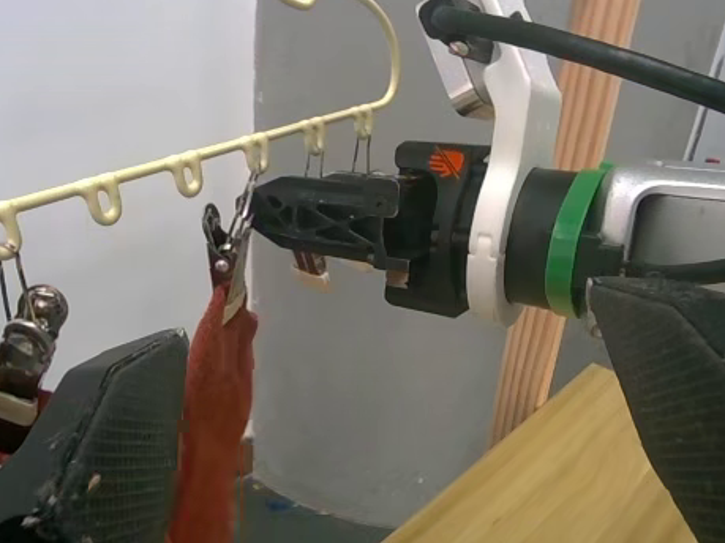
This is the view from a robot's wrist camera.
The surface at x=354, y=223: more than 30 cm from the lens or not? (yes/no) no
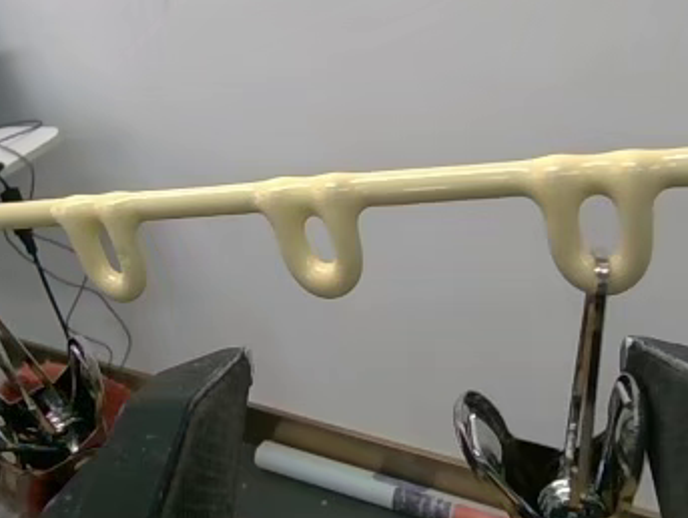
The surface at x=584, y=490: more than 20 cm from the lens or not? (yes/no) no
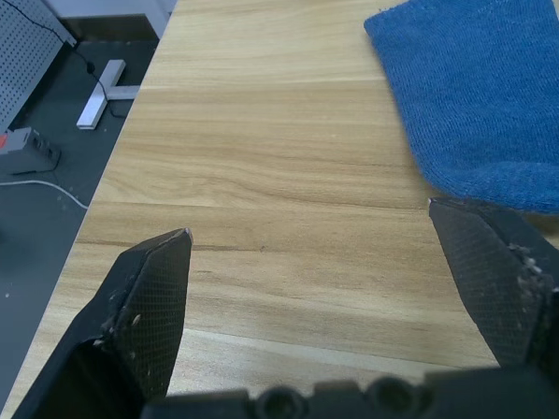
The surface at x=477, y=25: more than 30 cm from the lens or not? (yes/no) no
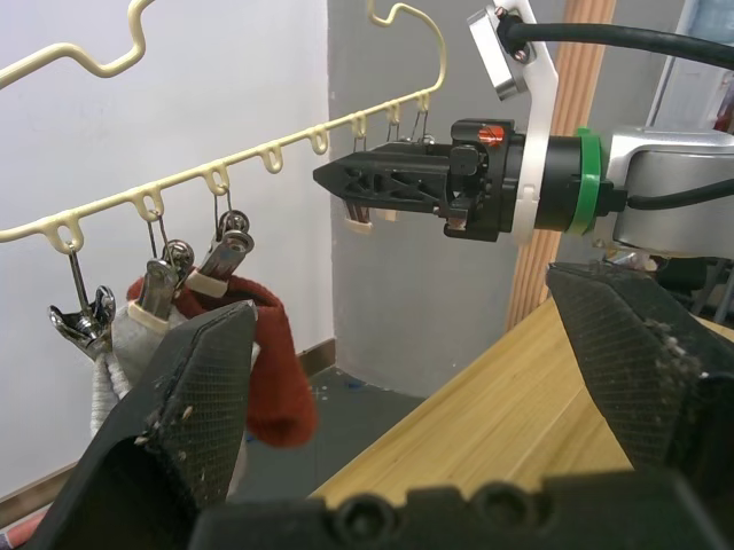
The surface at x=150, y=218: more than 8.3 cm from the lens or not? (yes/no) yes
